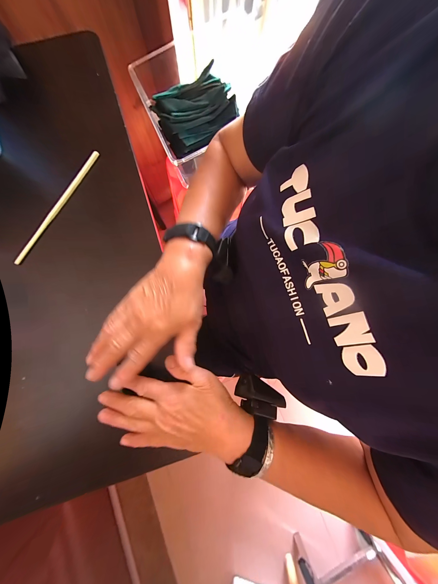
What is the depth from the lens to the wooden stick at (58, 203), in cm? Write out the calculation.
Edge pixels: (97, 152), (16, 265)
Real size parallel to the image plane ≈ 23.0 cm
Size in the image = √((97 − 16)² + (265 − 152)²) = 139 px
Focal length ≈ 190 px
Distance = focal length × real size ÷ size in the image = 190 × 23.0 ÷ 139 = 31.4 cm
